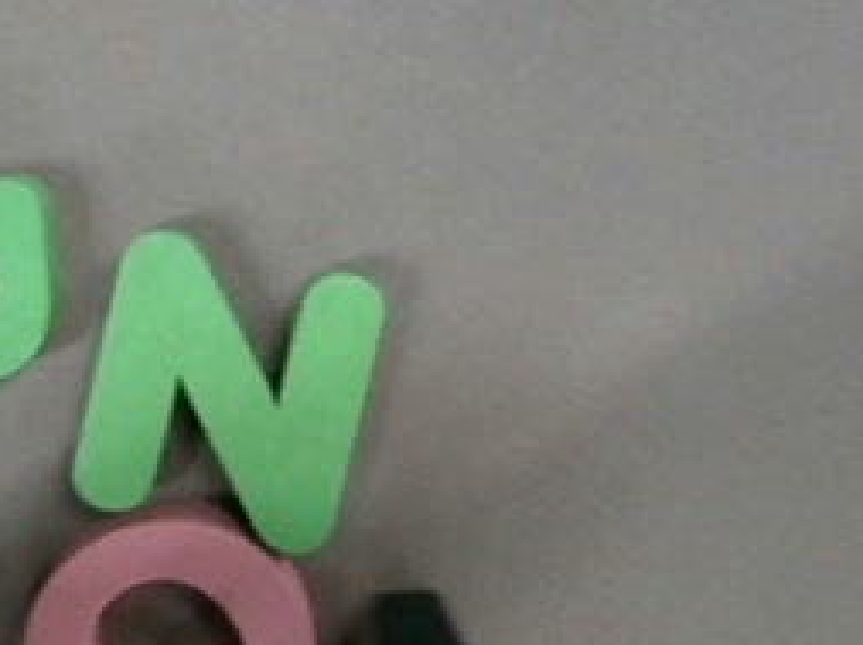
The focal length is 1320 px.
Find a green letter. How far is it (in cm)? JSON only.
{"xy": [175, 336], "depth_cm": 14.6}
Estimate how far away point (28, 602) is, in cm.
15.6
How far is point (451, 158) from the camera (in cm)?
15.2
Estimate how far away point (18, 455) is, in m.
0.15
